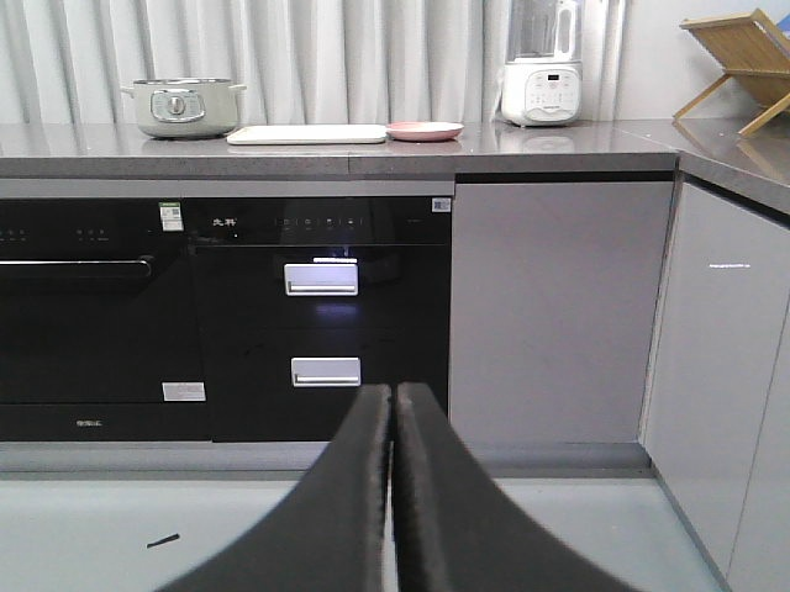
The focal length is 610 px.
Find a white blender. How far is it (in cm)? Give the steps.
Location: (541, 80)
Edges: (508, 62), (581, 63)
Size in the image = sqrt((581 - 508)^2 + (63 - 62)^2) = 73 px
Actual size: about 19.1 cm
Distance from the camera = focal length * actual size / size in the image = 610 * 19.1 / 73 = 159.6 cm
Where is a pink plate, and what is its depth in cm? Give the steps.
Location: (404, 130)
Edges: (386, 131), (459, 131)
Size in the image = 459 - 386 = 73 px
Actual size: about 17.4 cm
Distance from the camera = focal length * actual size / size in the image = 610 * 17.4 / 73 = 145.4 cm
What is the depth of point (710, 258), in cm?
115.8
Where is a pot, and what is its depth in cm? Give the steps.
Location: (174, 107)
Edges: (136, 108), (237, 108)
Size in the image = 237 - 136 = 101 px
Actual size: about 23.7 cm
Distance from the camera = focal length * actual size / size in the image = 610 * 23.7 / 101 = 143.1 cm
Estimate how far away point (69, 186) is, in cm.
131.9
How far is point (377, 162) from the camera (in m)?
1.28
